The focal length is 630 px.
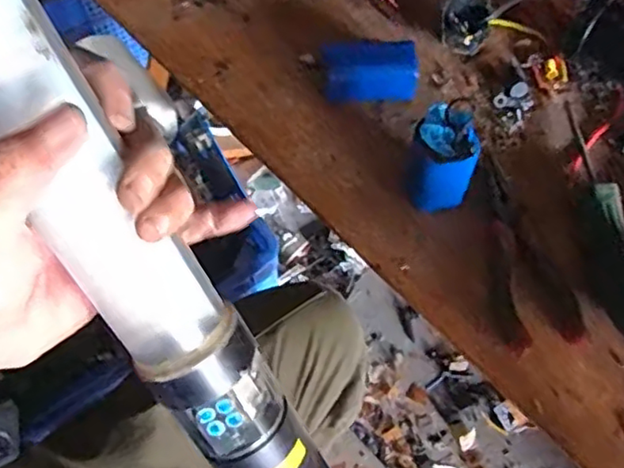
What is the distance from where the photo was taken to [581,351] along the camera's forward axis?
399 mm

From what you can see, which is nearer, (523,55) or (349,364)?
(523,55)

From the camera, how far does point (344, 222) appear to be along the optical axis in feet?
1.510

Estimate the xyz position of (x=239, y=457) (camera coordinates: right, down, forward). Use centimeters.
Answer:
(-3.6, 11.0, 30.0)

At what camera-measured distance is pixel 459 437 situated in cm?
108.1

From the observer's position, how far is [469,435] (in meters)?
1.083

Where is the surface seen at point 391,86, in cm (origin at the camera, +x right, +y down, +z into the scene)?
(6.1, -11.2, 48.9)

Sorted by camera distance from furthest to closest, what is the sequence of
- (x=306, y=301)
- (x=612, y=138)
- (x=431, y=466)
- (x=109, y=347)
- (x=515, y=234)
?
(x=431, y=466) > (x=109, y=347) > (x=306, y=301) > (x=612, y=138) > (x=515, y=234)

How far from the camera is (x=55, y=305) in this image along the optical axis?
0.925ft

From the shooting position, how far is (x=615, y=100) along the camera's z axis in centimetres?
50.0

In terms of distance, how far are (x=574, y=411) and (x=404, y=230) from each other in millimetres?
162

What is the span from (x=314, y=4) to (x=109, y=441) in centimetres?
41.0

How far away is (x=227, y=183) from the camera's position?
2.787 ft

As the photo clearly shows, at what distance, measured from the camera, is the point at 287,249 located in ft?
4.145

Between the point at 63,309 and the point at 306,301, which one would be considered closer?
the point at 63,309

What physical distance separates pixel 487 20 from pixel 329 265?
76.5 centimetres

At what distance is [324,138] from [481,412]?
2.546 feet

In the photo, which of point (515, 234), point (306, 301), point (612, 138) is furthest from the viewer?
point (306, 301)

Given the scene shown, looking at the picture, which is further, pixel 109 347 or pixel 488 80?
pixel 109 347

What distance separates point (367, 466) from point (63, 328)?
84.8 centimetres

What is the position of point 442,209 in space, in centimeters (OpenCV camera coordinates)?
(9.3, -1.7, 45.3)

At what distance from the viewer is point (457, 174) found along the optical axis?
419 millimetres

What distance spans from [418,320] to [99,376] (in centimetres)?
63.0
